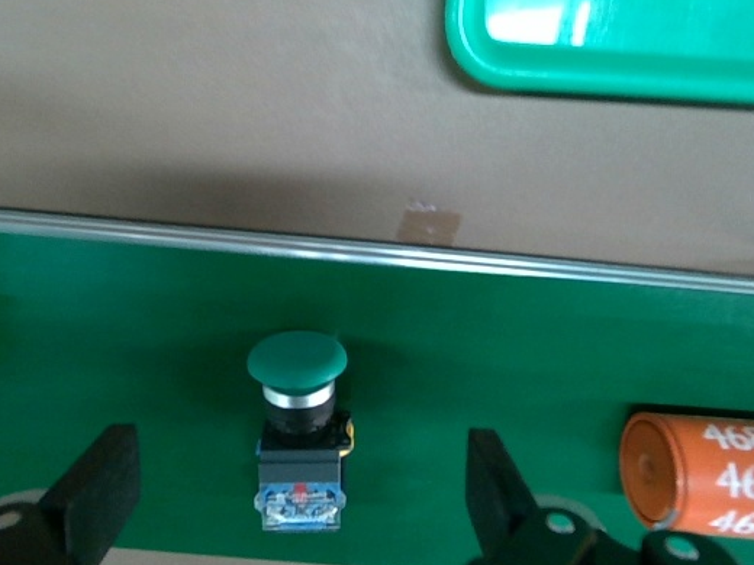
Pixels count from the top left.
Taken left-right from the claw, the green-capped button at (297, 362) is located 0.007 m to the left.
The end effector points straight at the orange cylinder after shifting 0.151 m to the right and 0.035 m down.
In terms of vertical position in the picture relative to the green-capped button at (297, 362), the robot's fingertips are further down.
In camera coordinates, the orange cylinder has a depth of 0.209 m.
